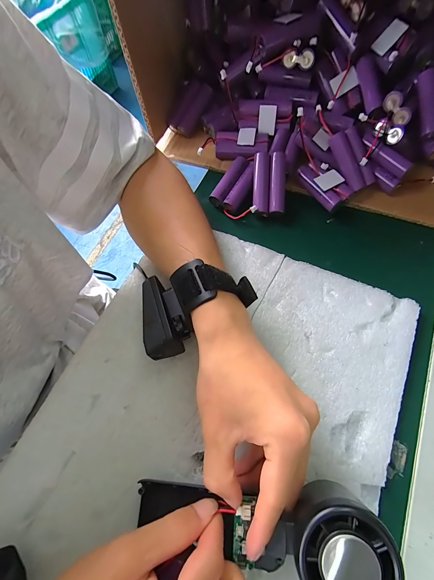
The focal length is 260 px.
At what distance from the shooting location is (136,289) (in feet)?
0.904

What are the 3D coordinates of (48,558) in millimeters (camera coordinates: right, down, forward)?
(-119, 192, 177)

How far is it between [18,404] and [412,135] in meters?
0.497

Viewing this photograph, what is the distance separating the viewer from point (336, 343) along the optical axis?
23.3 centimetres

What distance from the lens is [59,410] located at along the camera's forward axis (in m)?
0.221

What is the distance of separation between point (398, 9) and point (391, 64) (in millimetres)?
54

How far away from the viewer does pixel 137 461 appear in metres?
0.203

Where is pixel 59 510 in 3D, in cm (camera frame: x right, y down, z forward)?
(-11.8, 16.8, 19.1)

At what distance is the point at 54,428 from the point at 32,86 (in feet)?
0.806

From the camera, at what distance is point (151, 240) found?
0.245m

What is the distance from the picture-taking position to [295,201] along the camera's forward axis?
0.334m

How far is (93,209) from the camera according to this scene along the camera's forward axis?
28.0cm

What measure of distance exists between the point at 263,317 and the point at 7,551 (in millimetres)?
250

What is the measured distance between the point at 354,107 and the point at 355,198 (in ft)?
0.377

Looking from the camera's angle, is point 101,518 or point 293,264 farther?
point 293,264

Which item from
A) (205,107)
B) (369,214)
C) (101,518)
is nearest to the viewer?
(101,518)

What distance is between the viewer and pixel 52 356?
0.284 m

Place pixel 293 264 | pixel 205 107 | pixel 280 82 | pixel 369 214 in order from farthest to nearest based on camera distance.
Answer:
pixel 205 107 → pixel 280 82 → pixel 369 214 → pixel 293 264

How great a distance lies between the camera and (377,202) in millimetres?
310

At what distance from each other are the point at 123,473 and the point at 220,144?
1.204 feet

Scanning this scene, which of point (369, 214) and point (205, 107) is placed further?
point (205, 107)

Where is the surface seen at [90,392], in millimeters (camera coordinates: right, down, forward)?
(-109, 90, 227)

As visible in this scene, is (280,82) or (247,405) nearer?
(247,405)
